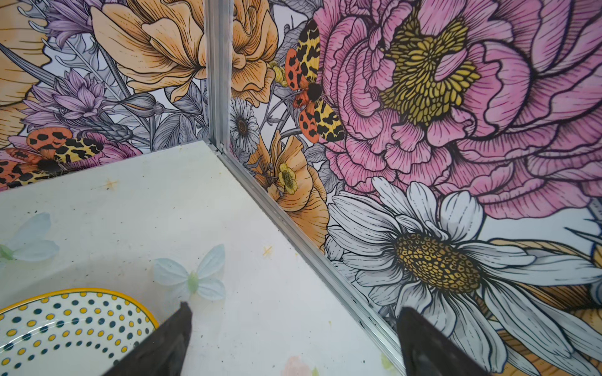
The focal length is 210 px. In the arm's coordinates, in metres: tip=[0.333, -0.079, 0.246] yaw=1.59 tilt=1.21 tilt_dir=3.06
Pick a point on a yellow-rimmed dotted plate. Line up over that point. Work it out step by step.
Yellow-rimmed dotted plate: at (70, 332)
Where the gripper would land: (250, 371)
Offset right in the image: about -0.203 m
Offset up in the image: about 0.024 m
Image right, in the arm's axes = (cos(yaw), sin(yaw)) = (cos(1.59), sin(1.59)) = (-0.019, 1.000)
Image up, in the arm's axes = (-sin(yaw), cos(yaw)) = (-1.000, -0.019)
Move = offset right * image right + offset up * image up = -0.203 * (-0.019, 1.000) + 0.024 * (-1.000, -0.019) = (-0.020, -0.203) m
New position = tip + move = (0.333, -0.079) + (-0.020, -0.203) = (0.313, -0.282) m
Length of the move = sqrt((-0.020)^2 + (-0.203)^2) = 0.204 m
Lined up to begin with (within 0.02 m)? 0.204 >= 0.02, so no
